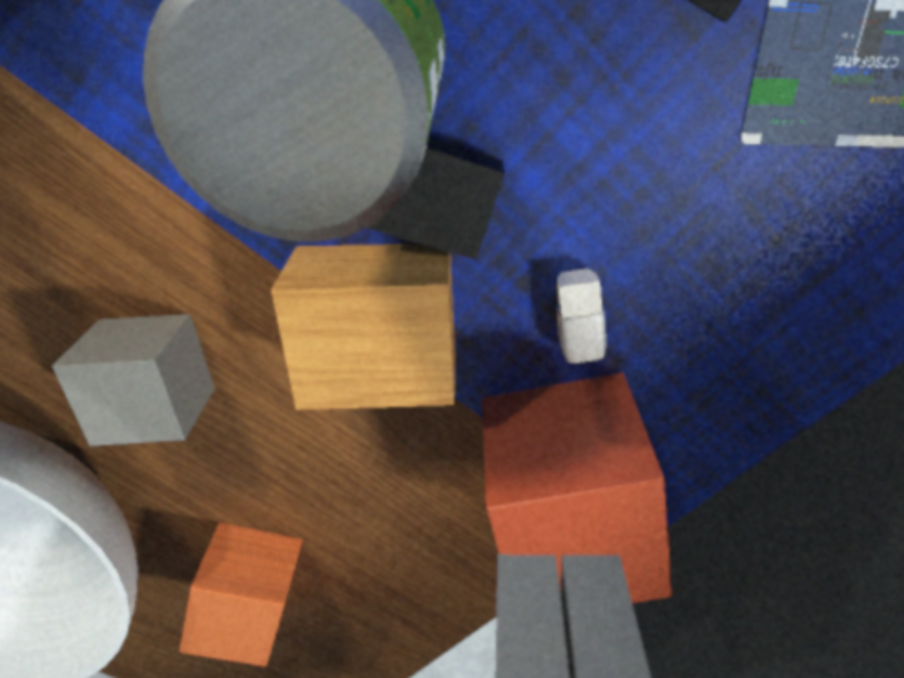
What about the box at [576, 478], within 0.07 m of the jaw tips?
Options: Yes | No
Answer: No
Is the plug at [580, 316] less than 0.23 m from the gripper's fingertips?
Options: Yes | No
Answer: Yes
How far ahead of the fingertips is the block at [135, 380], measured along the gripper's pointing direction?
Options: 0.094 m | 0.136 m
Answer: 0.136 m
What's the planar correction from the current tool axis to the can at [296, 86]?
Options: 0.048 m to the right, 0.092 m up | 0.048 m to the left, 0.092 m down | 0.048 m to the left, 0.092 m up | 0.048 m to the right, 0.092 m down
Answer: 0.048 m to the left, 0.092 m up
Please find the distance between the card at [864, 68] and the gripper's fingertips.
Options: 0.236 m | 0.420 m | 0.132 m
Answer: 0.236 m
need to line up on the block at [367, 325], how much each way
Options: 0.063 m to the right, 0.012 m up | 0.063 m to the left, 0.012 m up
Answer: 0.063 m to the left, 0.012 m up
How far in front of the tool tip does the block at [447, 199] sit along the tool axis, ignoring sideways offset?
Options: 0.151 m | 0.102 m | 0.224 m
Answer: 0.151 m
